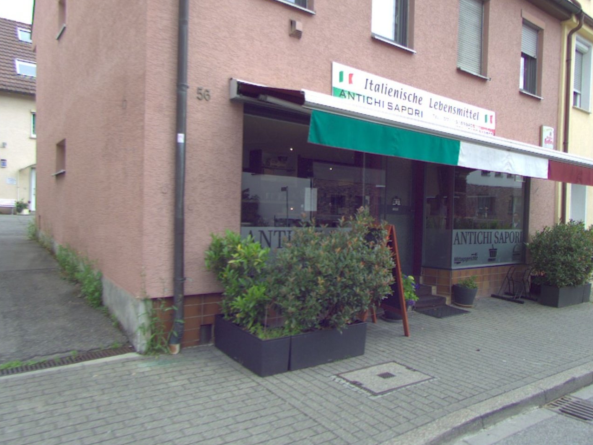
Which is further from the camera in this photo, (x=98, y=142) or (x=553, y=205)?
(x=553, y=205)

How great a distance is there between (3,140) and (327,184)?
60.4 ft

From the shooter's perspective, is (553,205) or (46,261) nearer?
(46,261)

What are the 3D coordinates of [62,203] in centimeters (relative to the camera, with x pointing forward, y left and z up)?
(793, 404, 32)

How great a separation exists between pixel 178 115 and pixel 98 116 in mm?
1978

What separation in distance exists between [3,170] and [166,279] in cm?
2378

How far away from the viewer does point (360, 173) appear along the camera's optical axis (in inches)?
288

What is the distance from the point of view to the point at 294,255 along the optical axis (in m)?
4.32

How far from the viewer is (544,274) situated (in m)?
8.47

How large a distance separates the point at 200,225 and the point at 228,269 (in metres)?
0.59

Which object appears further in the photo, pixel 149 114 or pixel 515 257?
pixel 515 257

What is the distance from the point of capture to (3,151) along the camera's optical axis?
2369 cm

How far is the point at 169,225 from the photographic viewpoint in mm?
4696

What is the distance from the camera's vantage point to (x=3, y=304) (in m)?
5.52

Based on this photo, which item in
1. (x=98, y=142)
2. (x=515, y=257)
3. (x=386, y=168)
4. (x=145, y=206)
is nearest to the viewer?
(x=145, y=206)

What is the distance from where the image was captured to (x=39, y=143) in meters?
10.3

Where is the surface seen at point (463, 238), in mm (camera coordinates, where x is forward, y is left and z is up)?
(8021, -2900, -273)

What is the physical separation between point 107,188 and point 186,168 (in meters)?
1.53

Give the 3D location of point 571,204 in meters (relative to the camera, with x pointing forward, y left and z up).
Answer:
(10.20, -6.05, 0.37)

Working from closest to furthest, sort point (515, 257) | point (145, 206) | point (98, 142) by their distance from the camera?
point (145, 206) < point (98, 142) < point (515, 257)

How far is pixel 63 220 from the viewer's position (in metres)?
7.90

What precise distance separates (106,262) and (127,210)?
1.04 metres

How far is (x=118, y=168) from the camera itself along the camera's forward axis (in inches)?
207
